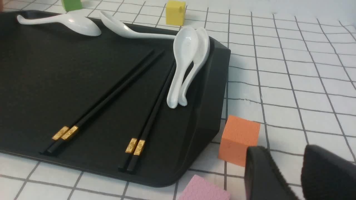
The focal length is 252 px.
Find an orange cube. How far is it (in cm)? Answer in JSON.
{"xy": [239, 138], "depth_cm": 24.1}
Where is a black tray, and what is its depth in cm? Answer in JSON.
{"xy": [41, 69], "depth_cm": 36.2}
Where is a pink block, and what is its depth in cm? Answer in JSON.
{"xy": [204, 190], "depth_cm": 20.6}
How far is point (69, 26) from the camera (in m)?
0.414
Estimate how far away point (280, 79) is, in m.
0.371
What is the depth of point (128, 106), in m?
0.315
